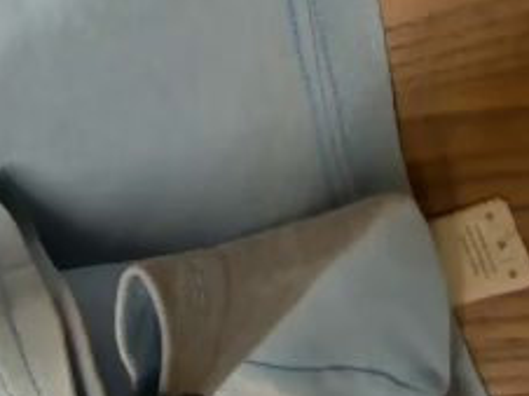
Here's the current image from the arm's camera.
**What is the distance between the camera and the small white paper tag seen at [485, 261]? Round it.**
21 cm from the camera.

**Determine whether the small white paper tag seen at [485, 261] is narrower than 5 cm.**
Yes

